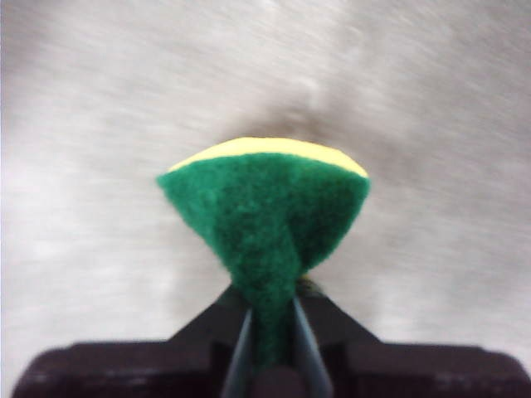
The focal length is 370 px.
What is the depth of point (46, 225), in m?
0.15
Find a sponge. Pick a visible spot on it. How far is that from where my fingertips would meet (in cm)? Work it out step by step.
Where the fingertips would meet: at (271, 270), depth ≈ 13.4 cm
Sponge: at (274, 203), depth ≈ 9.9 cm
Ahead = object depth − fingertip depth = 9.9 − 13.4 = -3.5 cm
Right of the fingertips ≈ 0.1 cm
Down from the fingertips ≈ -2.4 cm
Distance = √(ahead² + right² + down²) = √((-3.5)² + 0.1² + (-2.4)²) = 4.2 cm
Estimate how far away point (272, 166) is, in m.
0.10
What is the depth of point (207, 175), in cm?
10.1
